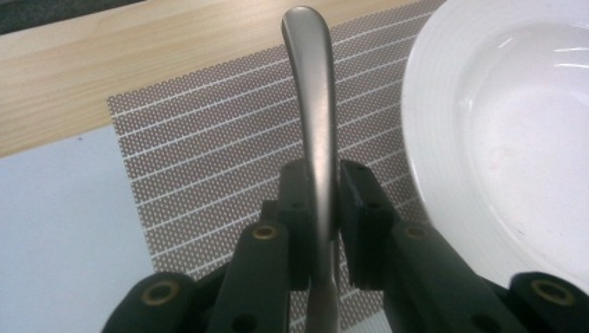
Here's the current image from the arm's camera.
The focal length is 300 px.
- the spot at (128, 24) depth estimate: 20 cm
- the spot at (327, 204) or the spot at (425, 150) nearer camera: the spot at (327, 204)
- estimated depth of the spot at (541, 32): 16 cm
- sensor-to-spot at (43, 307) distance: 12 cm
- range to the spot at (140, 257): 13 cm
